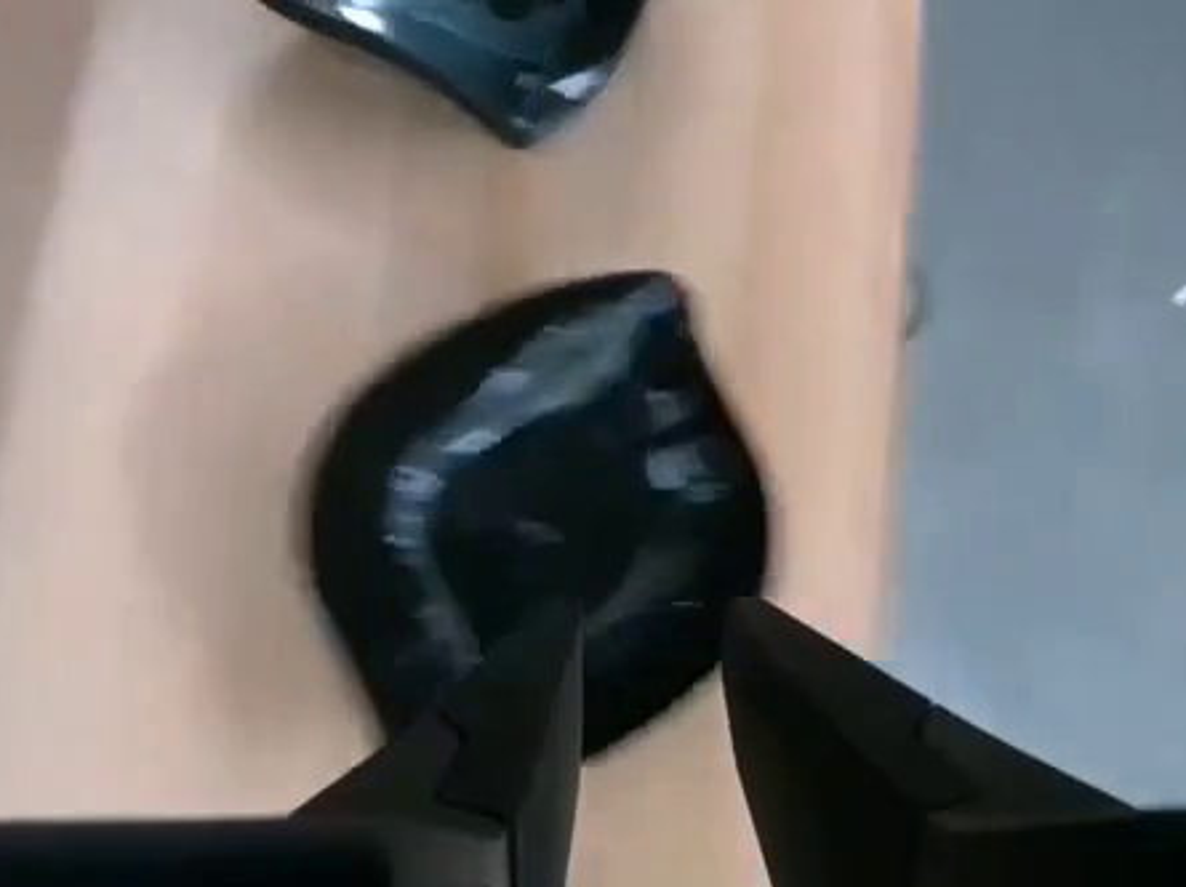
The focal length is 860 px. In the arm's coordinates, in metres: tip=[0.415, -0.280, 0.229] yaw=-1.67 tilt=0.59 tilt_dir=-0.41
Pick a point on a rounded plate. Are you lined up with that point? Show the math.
Rounded plate: at (542, 507)
Spot straight below the gripper: (552, 638)
Error right in the picture ≈ -0.005 m
Error up in the picture ≈ 0.025 m
Picture right, in the arm's axes = (cos(yaw), sin(yaw)) = (cos(-1.67), sin(-1.67)) = (-0.099, -0.995)
Picture up, in the arm's axes = (-sin(yaw), cos(yaw)) = (0.995, -0.099)
Move = error right × picture right + error up × picture up = -0.005 × (-0.099, -0.995) + 0.025 × (0.995, -0.099) = (0.025, 0.003) m
New position = tip + move = (0.415, -0.280) + (0.025, 0.003) = (0.440, -0.277) m
Distance to move = √(0.025² + 0.003²) = 0.025 m
Lined up (within 0.02 m)? 0.025 ≥ 0.02, so no
